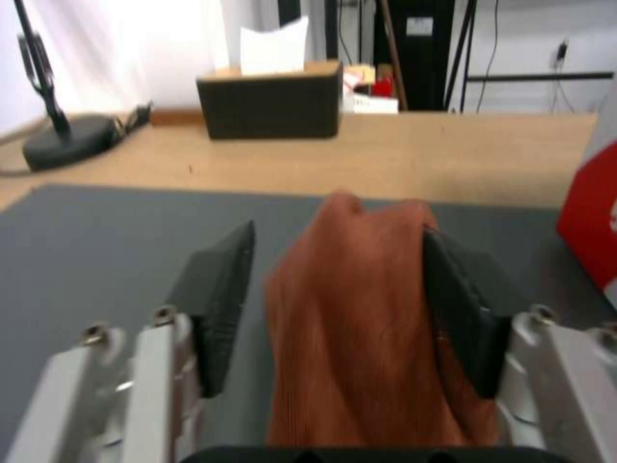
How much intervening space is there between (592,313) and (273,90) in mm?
442

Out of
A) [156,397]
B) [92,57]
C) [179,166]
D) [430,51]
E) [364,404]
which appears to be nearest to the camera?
[156,397]

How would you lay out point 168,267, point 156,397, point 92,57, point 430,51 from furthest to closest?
point 430,51 → point 92,57 → point 168,267 → point 156,397

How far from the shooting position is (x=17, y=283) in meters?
0.328

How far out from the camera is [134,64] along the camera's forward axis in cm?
65.5

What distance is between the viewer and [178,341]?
77mm

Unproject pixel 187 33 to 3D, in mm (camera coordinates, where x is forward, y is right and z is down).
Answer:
(566, -225, -275)

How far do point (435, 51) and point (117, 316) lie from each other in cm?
262.1

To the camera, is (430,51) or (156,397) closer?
(156,397)

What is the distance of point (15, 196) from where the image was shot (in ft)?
1.536

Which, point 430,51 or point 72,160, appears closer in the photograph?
point 72,160

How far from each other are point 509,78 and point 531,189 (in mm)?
2693

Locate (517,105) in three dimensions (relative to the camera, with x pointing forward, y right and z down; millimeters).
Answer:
(2577, 1695, -799)

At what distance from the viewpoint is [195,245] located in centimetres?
34.8

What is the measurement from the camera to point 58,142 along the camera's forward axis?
1.768ft

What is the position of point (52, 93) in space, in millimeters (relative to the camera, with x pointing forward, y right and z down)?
(551, -461, -188)

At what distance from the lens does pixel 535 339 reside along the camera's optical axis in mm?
76

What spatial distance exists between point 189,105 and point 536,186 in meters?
0.601

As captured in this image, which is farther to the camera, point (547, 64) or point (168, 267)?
point (547, 64)

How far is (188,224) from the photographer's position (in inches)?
14.95

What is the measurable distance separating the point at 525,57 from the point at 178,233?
2.970 m

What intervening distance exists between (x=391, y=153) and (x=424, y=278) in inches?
14.25

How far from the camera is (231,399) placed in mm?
221
